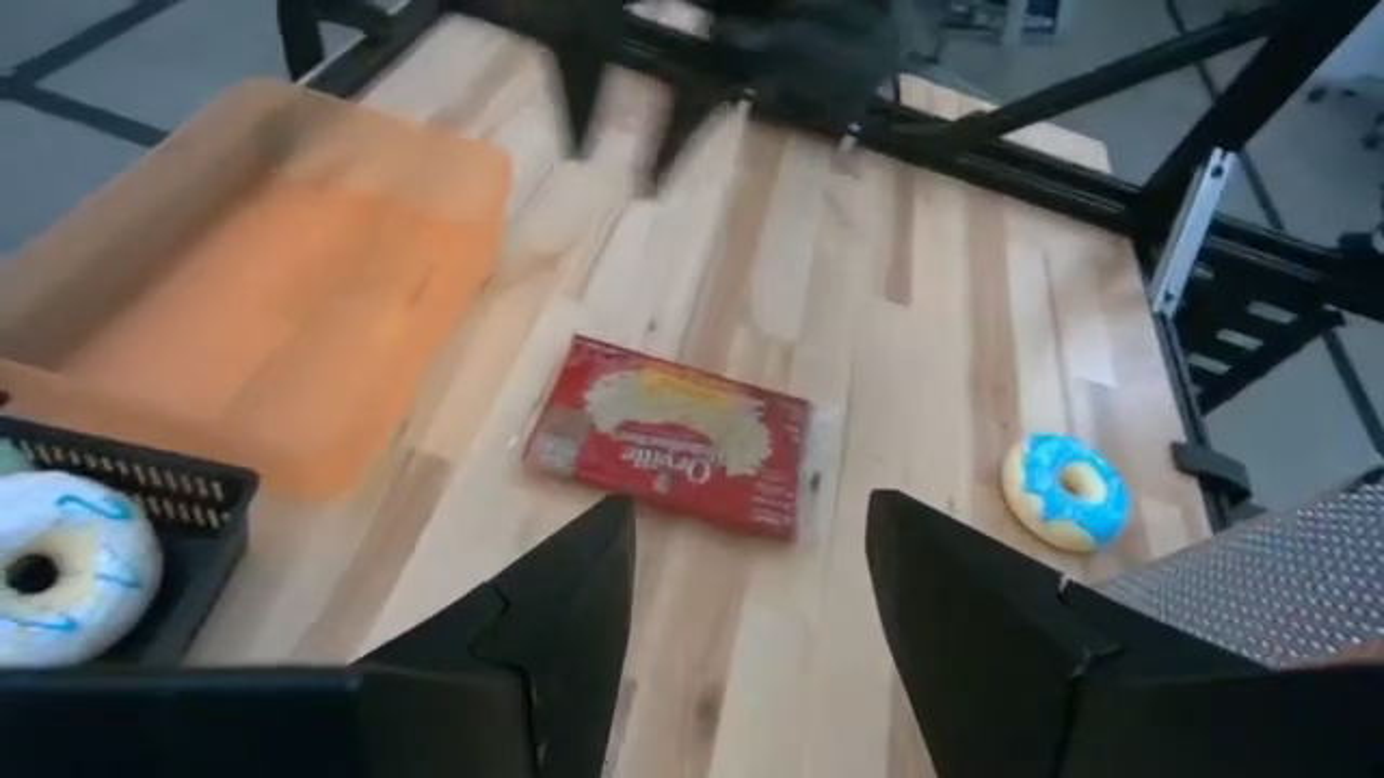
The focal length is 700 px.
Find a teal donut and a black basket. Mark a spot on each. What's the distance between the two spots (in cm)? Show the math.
Teal donut: pixel (1054, 452), depth ≈ 46.6 cm
Black basket: pixel (195, 493), depth ≈ 32.1 cm
Offset in the image plane ≈ 47.0 cm
Depth offset = 46.6 - 32.1 = 14.5 cm
Total distance = sqrt(offset in the image plane^2 + depth offset^2) = sqrt(47.0^2 + 14.5^2) = 49.2 cm
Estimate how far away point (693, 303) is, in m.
0.517
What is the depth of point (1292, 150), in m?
2.955
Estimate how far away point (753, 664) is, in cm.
36.6
